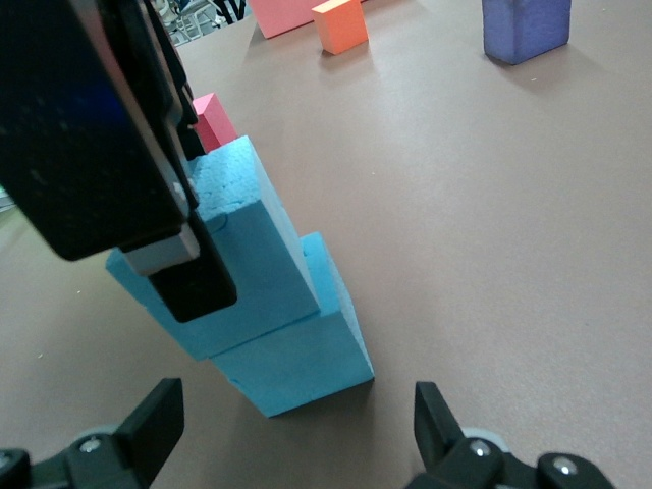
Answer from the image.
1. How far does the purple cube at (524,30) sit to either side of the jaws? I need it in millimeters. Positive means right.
+200
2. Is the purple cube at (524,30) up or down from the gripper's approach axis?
up
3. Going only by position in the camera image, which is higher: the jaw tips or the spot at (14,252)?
the spot at (14,252)
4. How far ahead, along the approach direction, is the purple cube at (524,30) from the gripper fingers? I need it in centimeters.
24
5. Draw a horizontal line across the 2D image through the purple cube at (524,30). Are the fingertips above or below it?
below
